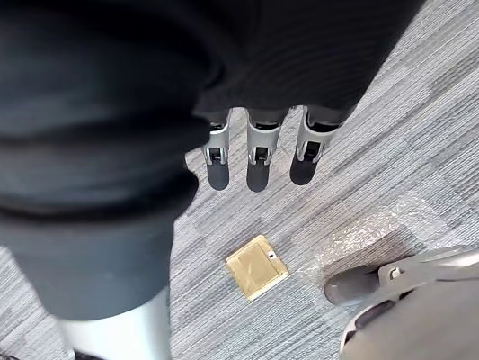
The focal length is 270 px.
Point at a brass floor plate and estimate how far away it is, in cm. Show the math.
Location: (257, 269)
Edges: (242, 247), (270, 288)
Size in pixels = √((270 - 242)² + (288 - 247)²) = 50 px
Physical size ≈ 11.0 cm
Depth = focal length · physical size / size in pixels = 270 · 11.0 / 50 = 59.4 cm
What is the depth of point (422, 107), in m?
0.575
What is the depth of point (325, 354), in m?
0.569
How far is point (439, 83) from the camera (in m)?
0.573
